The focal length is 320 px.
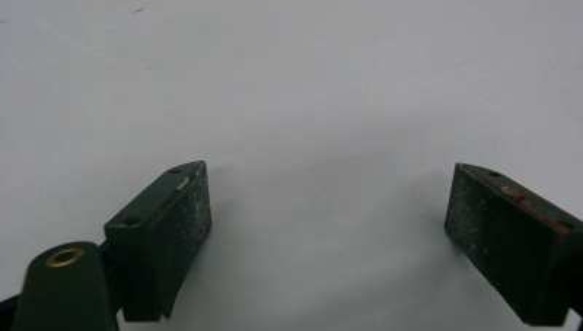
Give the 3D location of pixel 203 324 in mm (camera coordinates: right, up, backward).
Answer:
(-26, -47, -94)

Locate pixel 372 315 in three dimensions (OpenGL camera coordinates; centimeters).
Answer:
(2.4, -4.5, -9.3)

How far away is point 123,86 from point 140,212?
92mm

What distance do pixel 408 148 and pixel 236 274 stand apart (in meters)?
0.077

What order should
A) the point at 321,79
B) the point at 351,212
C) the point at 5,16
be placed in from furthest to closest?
the point at 5,16 → the point at 321,79 → the point at 351,212

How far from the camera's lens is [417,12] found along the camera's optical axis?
0.154 metres

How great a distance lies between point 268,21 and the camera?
0.500 ft

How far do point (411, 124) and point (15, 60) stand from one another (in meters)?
0.176

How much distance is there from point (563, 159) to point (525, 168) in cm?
1.6

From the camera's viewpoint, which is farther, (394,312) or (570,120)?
(570,120)

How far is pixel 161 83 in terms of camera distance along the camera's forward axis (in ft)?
0.446

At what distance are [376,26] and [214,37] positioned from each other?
7.7 cm

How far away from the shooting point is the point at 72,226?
10.8 centimetres

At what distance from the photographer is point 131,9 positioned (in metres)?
0.158

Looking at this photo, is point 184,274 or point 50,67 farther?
point 50,67

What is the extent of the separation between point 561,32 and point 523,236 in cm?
14.0

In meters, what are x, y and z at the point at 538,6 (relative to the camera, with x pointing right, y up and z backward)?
(0.124, 0.080, -0.155)

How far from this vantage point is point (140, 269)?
0.205ft

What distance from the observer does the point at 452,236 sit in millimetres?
101

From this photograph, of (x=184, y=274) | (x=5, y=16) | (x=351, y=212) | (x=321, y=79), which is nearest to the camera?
(x=184, y=274)

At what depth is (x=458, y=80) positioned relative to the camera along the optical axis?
134 millimetres

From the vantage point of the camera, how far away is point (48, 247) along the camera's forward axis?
0.106 metres
